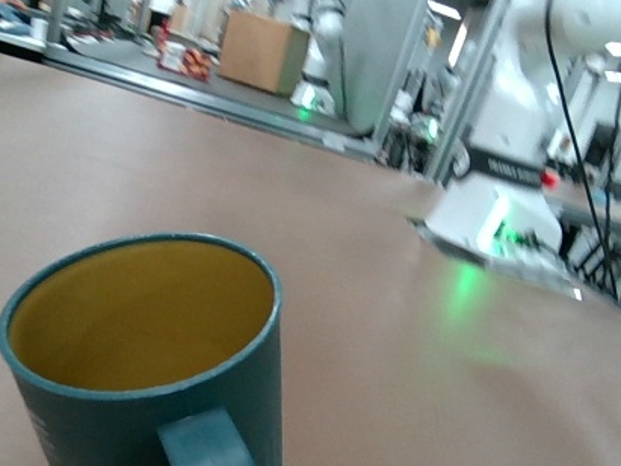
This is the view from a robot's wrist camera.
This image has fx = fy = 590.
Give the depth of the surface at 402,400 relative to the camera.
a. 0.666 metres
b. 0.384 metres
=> b. 0.384 metres
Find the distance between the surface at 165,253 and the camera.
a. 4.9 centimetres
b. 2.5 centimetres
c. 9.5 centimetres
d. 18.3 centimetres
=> d. 18.3 centimetres
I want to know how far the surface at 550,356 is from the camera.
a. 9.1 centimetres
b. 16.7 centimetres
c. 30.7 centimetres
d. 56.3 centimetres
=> d. 56.3 centimetres
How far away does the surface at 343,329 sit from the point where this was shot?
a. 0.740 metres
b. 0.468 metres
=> b. 0.468 metres
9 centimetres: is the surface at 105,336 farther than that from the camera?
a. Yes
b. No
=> a. Yes
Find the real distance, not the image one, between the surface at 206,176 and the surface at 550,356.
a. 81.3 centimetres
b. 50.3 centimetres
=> b. 50.3 centimetres
